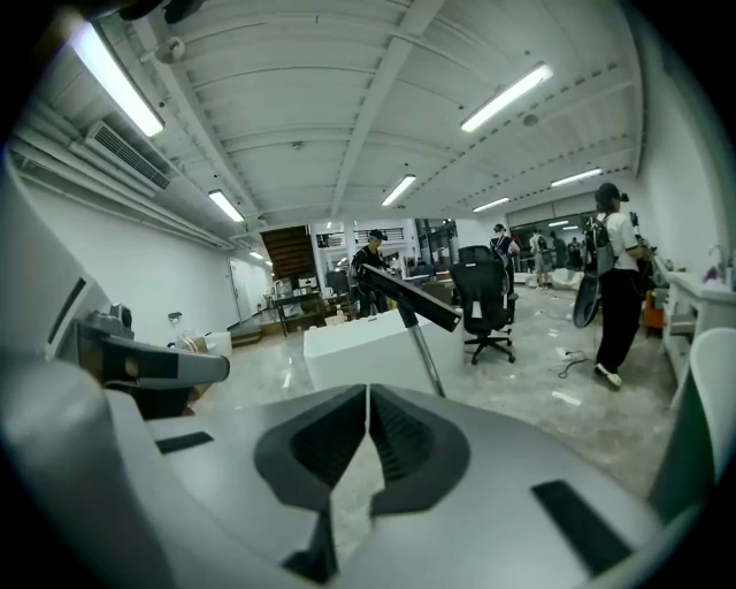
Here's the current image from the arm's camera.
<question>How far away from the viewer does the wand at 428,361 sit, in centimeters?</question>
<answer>42.2 cm</answer>
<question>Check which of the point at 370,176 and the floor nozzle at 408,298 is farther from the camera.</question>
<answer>the point at 370,176</answer>
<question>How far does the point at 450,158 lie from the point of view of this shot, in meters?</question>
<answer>2.385 m</answer>
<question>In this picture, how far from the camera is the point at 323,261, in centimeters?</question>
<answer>471.9 cm</answer>
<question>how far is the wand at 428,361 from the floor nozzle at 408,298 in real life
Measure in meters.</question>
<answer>0.176 m</answer>
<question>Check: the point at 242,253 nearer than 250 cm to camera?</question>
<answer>no</answer>
